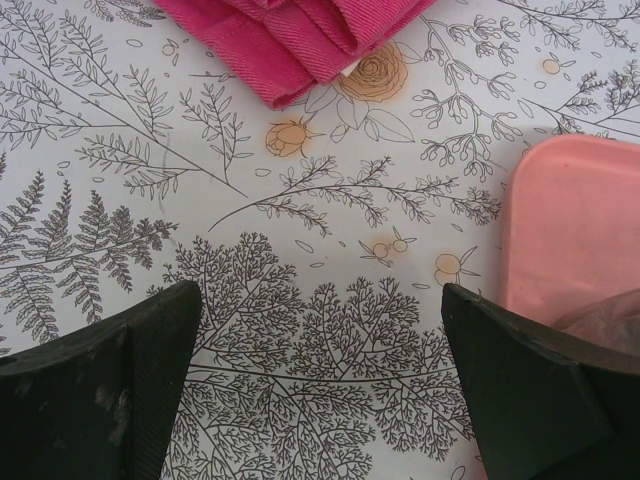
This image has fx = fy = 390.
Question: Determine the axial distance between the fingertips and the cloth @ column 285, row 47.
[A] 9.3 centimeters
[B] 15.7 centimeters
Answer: A

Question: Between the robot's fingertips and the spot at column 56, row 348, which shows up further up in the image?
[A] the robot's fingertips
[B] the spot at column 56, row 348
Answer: A

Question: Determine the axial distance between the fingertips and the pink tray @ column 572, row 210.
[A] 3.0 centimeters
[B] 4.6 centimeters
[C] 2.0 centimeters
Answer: B

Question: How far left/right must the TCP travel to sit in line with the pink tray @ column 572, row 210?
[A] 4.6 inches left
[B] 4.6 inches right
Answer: B

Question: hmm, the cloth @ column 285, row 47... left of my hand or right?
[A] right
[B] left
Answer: B

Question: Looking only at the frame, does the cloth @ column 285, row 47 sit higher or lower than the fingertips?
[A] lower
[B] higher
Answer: B

